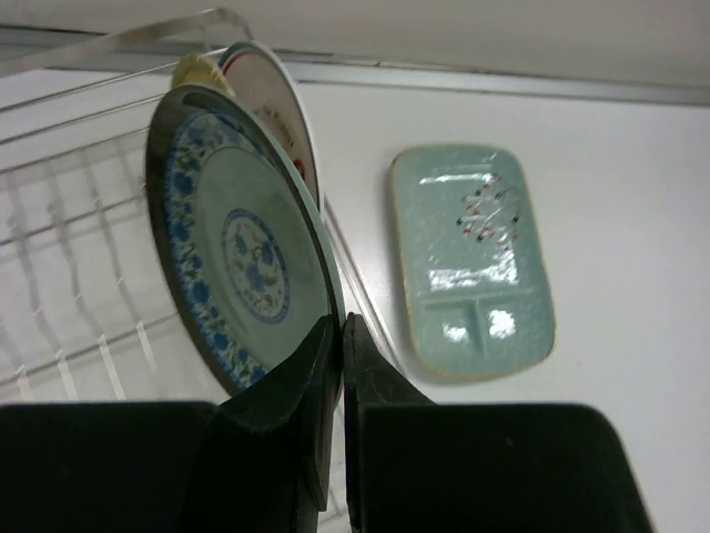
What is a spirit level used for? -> It is used to check whether a surface is perfectly horizontal or vertical.
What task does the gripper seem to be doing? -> Handling a plate at a dish rack
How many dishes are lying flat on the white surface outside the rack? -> Just one
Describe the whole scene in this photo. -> A dark two-fingered gripper reaches in from the bottom of the view, with its tips at the edge of a round plate with a blue floral pattern. Behind that plate are other dishes in a wire rack on the left. To the right, a pale green rectangular dish with a small branch design rests on a white surface.
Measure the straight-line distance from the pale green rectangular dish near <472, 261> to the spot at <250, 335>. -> 25.0 centimeters
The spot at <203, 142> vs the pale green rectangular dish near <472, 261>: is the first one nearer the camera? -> Yes
